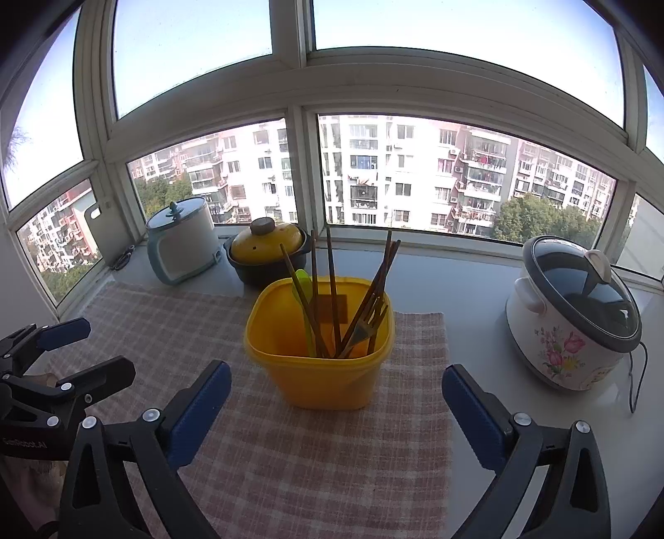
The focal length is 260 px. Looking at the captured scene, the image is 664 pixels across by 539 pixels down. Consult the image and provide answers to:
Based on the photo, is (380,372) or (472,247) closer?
(380,372)

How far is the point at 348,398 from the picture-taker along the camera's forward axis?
271mm

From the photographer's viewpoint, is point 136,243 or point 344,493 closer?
point 344,493

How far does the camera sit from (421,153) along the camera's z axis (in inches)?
18.67

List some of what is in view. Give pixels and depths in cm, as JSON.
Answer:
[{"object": "yellow container", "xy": [319, 383], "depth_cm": 23.8}]

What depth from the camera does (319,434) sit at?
284 mm

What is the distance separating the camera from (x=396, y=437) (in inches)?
10.72

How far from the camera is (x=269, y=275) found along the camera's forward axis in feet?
1.52

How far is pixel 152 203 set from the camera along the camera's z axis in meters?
0.69

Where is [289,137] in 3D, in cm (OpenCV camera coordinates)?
(-9.7, -32.5, 47.0)

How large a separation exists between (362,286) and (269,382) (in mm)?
197

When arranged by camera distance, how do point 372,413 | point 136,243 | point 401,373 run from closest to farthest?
point 372,413
point 401,373
point 136,243

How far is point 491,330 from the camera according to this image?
38.9 cm

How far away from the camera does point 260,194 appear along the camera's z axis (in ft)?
2.02

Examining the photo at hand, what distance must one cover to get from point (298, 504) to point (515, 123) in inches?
27.99

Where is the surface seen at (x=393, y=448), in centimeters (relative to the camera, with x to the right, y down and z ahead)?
(7.1, 19.5, 26.1)

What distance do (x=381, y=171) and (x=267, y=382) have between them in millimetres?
483

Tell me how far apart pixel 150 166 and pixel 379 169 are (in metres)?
0.71
